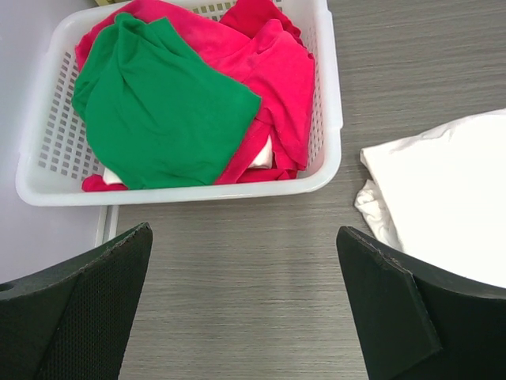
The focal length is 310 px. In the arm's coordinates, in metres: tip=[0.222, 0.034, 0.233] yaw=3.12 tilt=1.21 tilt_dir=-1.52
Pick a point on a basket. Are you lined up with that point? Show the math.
Basket: pixel (57, 158)
Where the gripper would land, going straight down: (283, 270)
Error right in the picture: about -0.266 m
Error up in the picture: about 0.129 m
Picture right, in the arm's axes = (cos(yaw), sin(yaw)) = (cos(3.12), sin(3.12)) = (-1.000, 0.022)
Picture up, in the arm's axes = (-sin(yaw), cos(yaw)) = (-0.022, -1.000)
Move = error right * picture right + error up * picture up = -0.266 * (-1.000, 0.022) + 0.129 * (-0.022, -1.000) = (0.263, -0.135) m
Goal = tip + move = (0.222, 0.034) + (0.263, -0.135) = (0.485, -0.101) m
Distance to move = sqrt(0.263^2 + (-0.135)^2) = 0.296 m
Lined up (within 0.02 m)? 0.296 >= 0.02, so no
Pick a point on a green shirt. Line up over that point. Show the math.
Green shirt: pixel (168, 120)
Where the gripper would land, going straight down: (283, 270)
Error right in the picture: about -0.108 m
Error up in the picture: about 0.145 m
Picture right, in the arm's axes = (cos(yaw), sin(yaw)) = (cos(3.12), sin(3.12)) = (-1.000, 0.022)
Picture up, in the arm's axes = (-sin(yaw), cos(yaw)) = (-0.022, -1.000)
Move = error right * picture right + error up * picture up = -0.108 * (-1.000, 0.022) + 0.145 * (-0.022, -1.000) = (0.105, -0.147) m
Goal = tip + move = (0.222, 0.034) + (0.105, -0.147) = (0.327, -0.113) m
Distance to move = sqrt(0.105^2 + (-0.147)^2) = 0.181 m
Lined up before moving (within 0.02 m)? 0.181 >= 0.02, so no
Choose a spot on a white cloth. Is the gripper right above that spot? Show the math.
White cloth: pixel (432, 203)
Where the gripper would land, going straight down: (283, 270)
Error right in the picture: about 0.159 m
Error up in the picture: about 0.060 m
Picture right, in the arm's axes = (cos(yaw), sin(yaw)) = (cos(3.12), sin(3.12)) = (-1.000, 0.022)
Picture up, in the arm's axes = (-sin(yaw), cos(yaw)) = (-0.022, -1.000)
Move = error right * picture right + error up * picture up = 0.159 * (-1.000, 0.022) + 0.060 * (-0.022, -1.000) = (-0.160, -0.057) m
Goal = tip + move = (0.222, 0.034) + (-0.160, -0.057) = (0.062, -0.023) m
Distance to move = sqrt((-0.160)^2 + (-0.057)^2) = 0.170 m
Lined up (within 0.02 m)? 0.170 >= 0.02, so no
